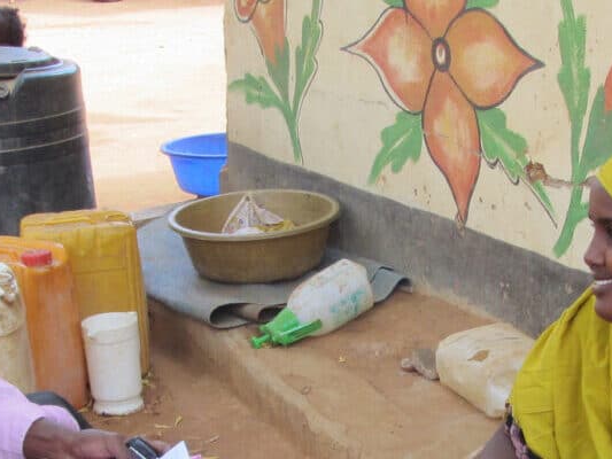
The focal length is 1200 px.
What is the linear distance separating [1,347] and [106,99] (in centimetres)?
737

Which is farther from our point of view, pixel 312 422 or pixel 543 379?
pixel 312 422

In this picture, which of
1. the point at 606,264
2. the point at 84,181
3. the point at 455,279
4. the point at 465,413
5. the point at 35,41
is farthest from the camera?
the point at 35,41

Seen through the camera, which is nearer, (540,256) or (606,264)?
(606,264)

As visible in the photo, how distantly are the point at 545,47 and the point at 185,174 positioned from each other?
10.5 ft

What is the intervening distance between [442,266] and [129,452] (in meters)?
1.94

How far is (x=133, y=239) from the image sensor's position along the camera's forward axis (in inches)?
157

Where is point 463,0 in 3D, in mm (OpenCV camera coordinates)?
(488, -711, 3691)

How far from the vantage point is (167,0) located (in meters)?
19.5

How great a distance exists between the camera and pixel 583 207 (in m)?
3.30

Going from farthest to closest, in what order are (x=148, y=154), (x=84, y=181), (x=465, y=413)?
(x=148, y=154), (x=84, y=181), (x=465, y=413)

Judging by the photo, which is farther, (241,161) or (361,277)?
(241,161)

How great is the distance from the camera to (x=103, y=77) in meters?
12.0

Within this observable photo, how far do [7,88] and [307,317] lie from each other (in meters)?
1.57

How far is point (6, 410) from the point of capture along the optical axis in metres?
2.31

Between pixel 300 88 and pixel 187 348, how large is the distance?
1.14 meters

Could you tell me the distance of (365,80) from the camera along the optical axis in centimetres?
428

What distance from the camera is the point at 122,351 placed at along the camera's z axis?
149 inches

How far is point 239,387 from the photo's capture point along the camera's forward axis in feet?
12.9

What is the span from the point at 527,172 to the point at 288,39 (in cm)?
153

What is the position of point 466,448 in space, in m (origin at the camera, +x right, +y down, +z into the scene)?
(0.42, 0.57, 3.08)

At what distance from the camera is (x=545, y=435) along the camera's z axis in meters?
2.27

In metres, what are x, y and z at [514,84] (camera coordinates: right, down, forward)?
(0.62, -0.43, 3.53)
